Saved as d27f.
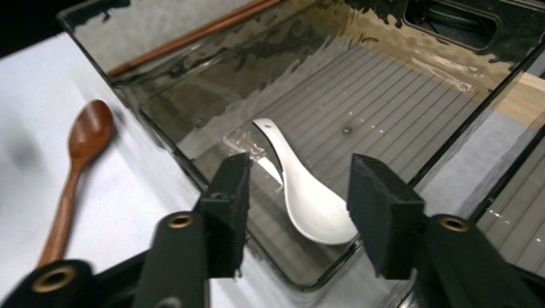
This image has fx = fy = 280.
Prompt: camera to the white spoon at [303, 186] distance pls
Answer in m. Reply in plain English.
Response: The estimated depth of the white spoon at [303, 186] from the camera is 0.214 meters.

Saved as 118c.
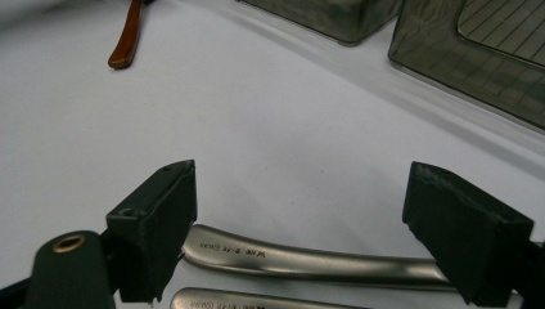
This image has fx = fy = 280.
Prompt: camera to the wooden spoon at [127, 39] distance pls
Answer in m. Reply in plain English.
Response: In camera coordinates, the wooden spoon at [127, 39] has a depth of 0.233 meters.

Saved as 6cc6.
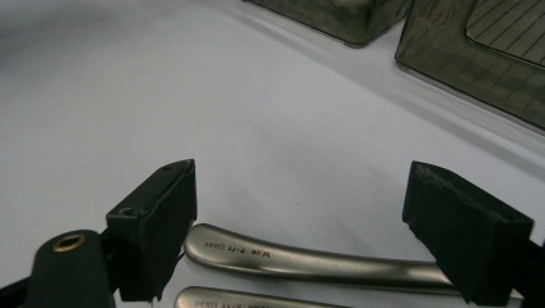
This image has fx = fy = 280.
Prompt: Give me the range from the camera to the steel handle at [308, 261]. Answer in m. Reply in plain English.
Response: Measured from the camera, the steel handle at [308, 261] is 0.113 meters away.

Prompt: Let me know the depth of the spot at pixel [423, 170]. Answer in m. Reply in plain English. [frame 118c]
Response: The range from the camera to the spot at pixel [423, 170] is 0.086 meters.

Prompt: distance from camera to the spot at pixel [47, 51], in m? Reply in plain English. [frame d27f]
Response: Looking through the camera, the spot at pixel [47, 51] is about 0.373 meters away.

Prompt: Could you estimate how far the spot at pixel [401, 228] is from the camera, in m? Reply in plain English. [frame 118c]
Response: The estimated depth of the spot at pixel [401, 228] from the camera is 0.121 meters.

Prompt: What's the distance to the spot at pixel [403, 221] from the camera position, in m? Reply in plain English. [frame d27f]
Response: The camera is separated from the spot at pixel [403, 221] by 0.070 meters.

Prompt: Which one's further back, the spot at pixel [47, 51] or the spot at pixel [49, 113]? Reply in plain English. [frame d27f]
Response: For the spot at pixel [47, 51] versus the spot at pixel [49, 113], the deeper object is the spot at pixel [47, 51].

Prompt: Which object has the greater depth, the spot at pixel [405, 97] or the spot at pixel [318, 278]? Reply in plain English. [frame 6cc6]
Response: Measured from the camera, the farther of the spot at pixel [405, 97] and the spot at pixel [318, 278] is the spot at pixel [405, 97].

